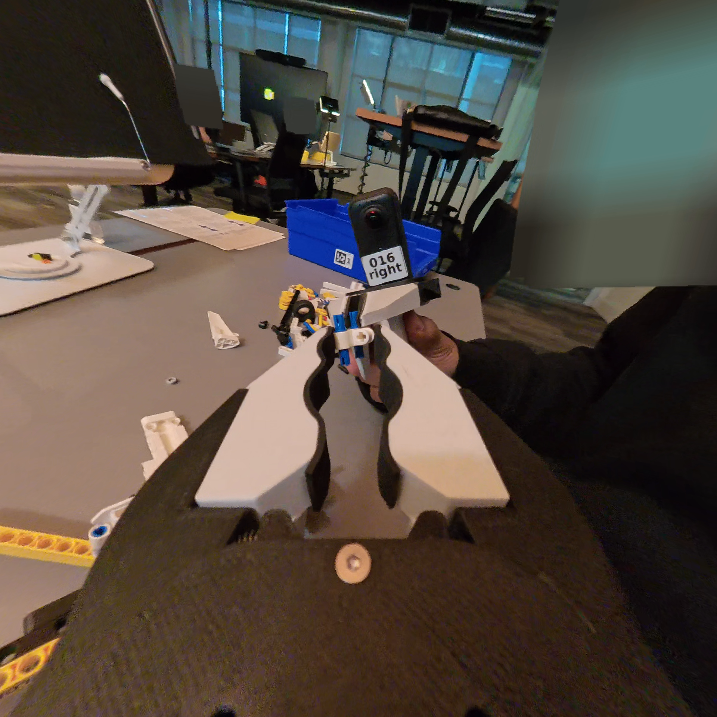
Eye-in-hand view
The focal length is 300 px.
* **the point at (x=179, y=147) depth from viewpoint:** 43.5 cm
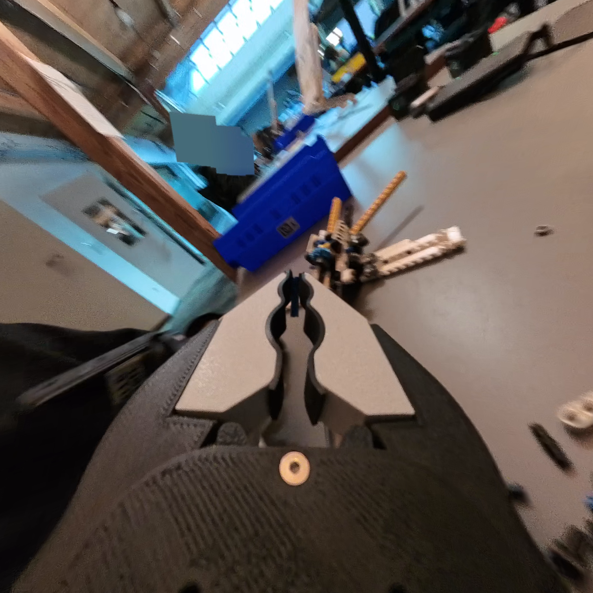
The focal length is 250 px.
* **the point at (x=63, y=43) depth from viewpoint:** 324.5 cm
